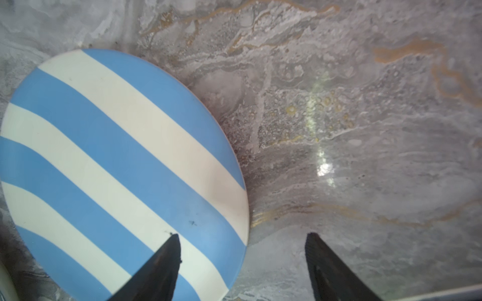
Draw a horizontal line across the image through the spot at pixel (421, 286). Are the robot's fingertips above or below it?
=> The robot's fingertips appear above the spot at pixel (421, 286) in the image.
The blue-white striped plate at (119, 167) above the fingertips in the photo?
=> Yes.
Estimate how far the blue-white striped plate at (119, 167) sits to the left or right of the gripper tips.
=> About 8.9 cm left.
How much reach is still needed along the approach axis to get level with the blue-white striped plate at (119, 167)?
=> Looks like 4.5 cm.
